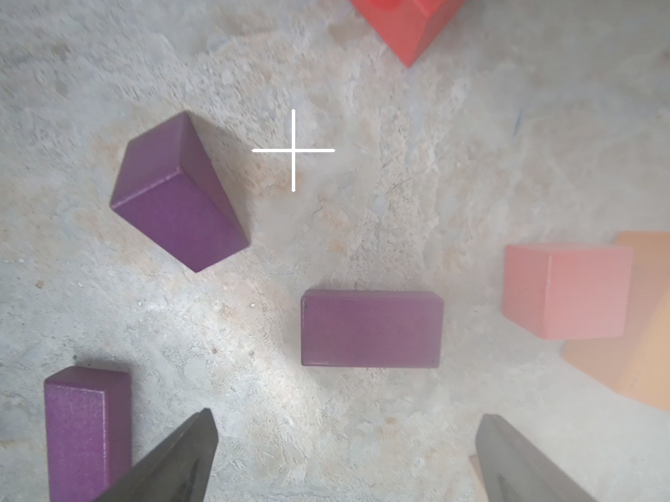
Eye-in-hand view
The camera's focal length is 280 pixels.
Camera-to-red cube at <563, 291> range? 9.7 cm
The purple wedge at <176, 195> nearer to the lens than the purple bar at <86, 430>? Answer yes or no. yes
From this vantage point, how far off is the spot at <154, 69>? 12.4 cm
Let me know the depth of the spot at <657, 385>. 9.8 cm
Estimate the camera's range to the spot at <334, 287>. 13.0 cm
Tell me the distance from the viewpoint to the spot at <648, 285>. 10.0 cm
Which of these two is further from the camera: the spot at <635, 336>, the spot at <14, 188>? the spot at <14, 188>
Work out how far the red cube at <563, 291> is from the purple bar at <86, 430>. 20.3 cm
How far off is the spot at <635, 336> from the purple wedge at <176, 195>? 17.5 cm
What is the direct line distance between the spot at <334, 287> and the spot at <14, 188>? 14.8 cm
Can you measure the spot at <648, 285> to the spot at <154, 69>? 21.2 cm
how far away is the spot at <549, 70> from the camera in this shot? 11.6 cm
